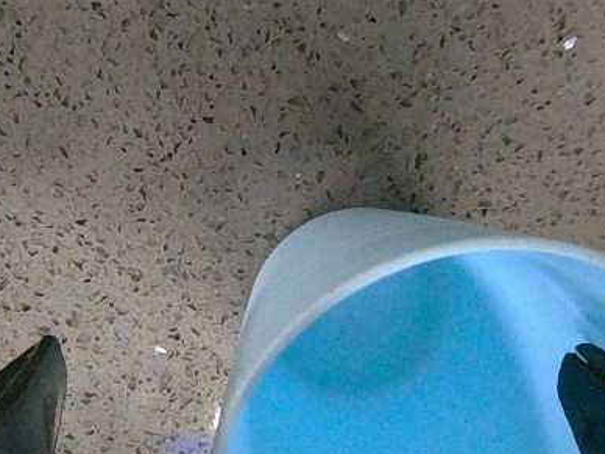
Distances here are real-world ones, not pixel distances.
- how far is it the point at (451, 46) to the point at (548, 426)
- Best guess: 3.6 in.
- How far back from the lens is the point at (548, 426)?
- It's 5.1 in away.
- Where along the depth axis is the point at (451, 46), counting from the camera?
- It's 6.3 in away.
- Along the viewing direction, how far away is the point at (60, 83)?
- 5.8 in.
- How much distance separates the camera from the point at (245, 114)?
- About 6.1 in from the camera.
- what's the real distance the point at (60, 83) to the point at (119, 440)
- Roughly 3.8 in.
